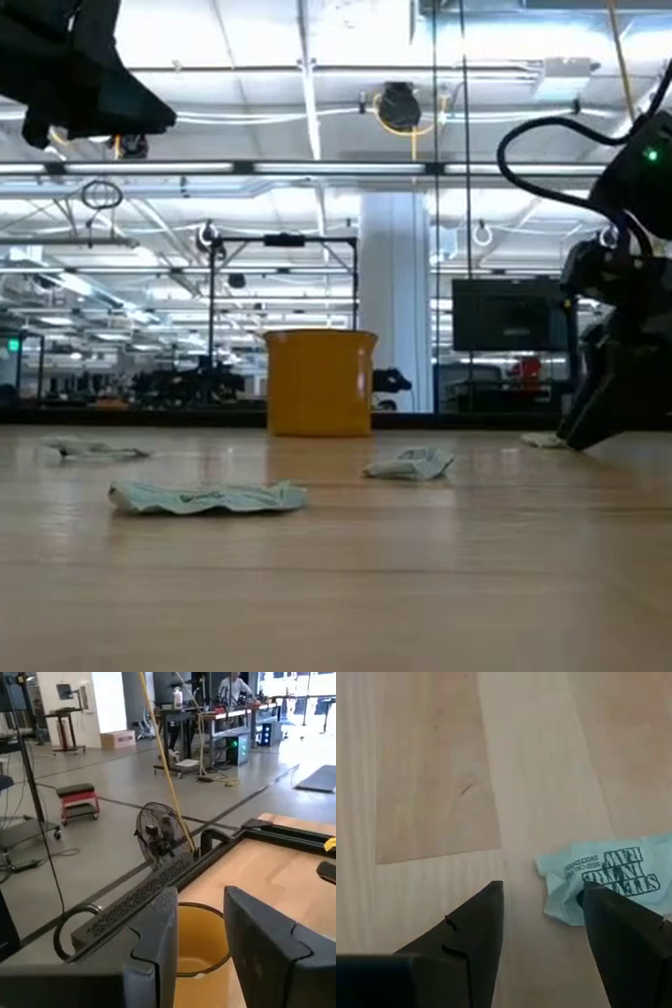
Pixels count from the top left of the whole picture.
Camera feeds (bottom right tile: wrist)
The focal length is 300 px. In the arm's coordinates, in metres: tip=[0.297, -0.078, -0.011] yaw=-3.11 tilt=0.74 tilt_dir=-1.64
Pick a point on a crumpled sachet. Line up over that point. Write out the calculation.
Crumpled sachet: at (563, 901)
Where the gripper would land: (540, 893)
Gap right in the image ~ 0.008 m
Gap up in the image ~ -0.003 m
Image right, in the arm's axes = (cos(yaw), sin(yaw)) = (cos(-3.11), sin(-3.11)) = (-1.000, -0.032)
Image up, in the arm's axes = (-sin(yaw), cos(yaw)) = (0.032, -1.000)
Move = gap right * image right + gap up * image up = 0.008 * (-1.000, -0.032) + (-0.003) * (0.032, -1.000) = (-0.008, 0.003) m
Target = tip + move = (0.297, -0.078) + (-0.008, 0.003) = (0.289, -0.075) m
Length of the move = sqrt((-0.008)**2 + 0.003**2) = 0.009 m
Lined up already (within 0.02 m)? 0.009 < 0.02, so yes
